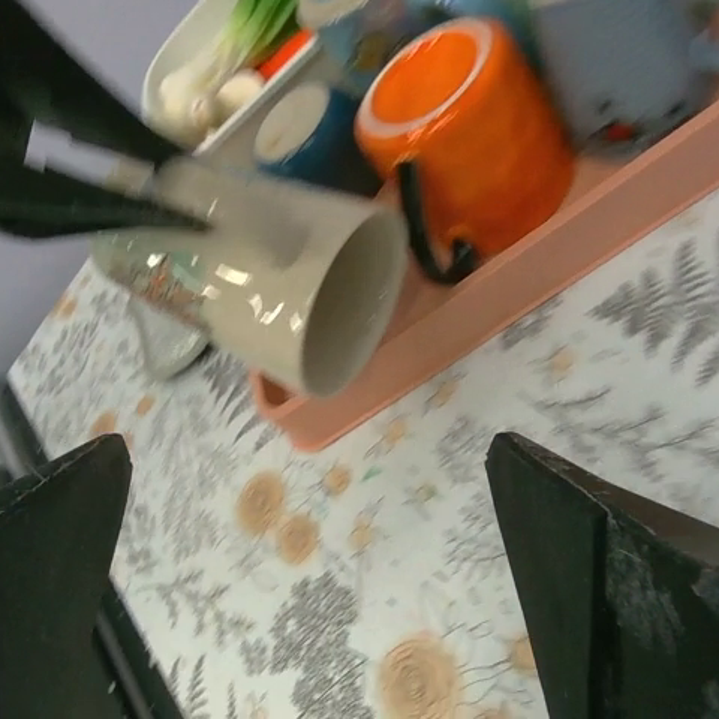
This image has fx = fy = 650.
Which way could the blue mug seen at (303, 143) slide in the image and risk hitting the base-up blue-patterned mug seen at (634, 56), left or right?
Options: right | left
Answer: right
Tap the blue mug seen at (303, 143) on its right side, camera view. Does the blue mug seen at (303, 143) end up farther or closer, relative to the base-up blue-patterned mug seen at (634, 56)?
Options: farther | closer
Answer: farther
